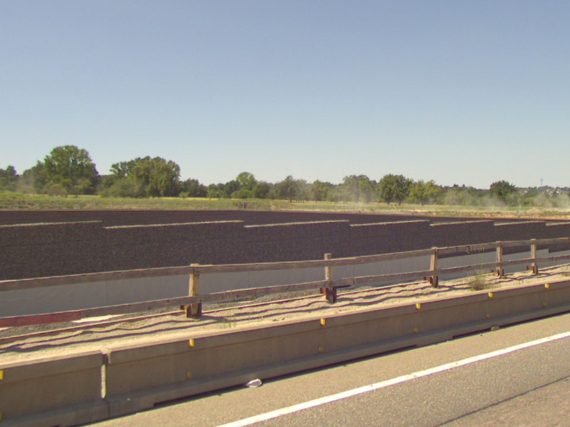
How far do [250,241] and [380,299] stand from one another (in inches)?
1136

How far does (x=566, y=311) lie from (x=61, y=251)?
3077 centimetres

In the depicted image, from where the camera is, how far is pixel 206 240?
4023 centimetres

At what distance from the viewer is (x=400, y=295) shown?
14284 millimetres

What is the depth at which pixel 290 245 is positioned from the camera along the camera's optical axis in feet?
145

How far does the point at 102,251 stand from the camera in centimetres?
3613

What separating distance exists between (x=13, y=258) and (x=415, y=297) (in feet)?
85.2

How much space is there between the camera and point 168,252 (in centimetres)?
3863

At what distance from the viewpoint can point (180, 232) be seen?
39.1 m

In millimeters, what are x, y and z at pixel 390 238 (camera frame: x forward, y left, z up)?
(50777, -8996, -2006)

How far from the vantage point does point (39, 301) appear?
3370 centimetres

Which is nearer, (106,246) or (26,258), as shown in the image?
(26,258)

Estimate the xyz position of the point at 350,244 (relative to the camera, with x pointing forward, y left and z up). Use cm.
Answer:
(4801, -531, -241)

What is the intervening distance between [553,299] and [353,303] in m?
5.01

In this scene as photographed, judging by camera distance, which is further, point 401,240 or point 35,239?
point 401,240

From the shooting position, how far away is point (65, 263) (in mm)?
34859

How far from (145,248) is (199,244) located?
12.1ft

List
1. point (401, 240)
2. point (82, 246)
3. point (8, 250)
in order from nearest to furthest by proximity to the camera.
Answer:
1. point (8, 250)
2. point (82, 246)
3. point (401, 240)

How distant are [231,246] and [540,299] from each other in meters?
33.4

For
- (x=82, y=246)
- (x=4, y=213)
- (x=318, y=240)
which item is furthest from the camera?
(x=4, y=213)

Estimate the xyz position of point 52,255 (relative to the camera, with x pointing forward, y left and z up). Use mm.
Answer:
(34431, 13014, -2289)

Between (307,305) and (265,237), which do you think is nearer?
(307,305)

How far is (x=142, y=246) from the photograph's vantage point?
37601 mm
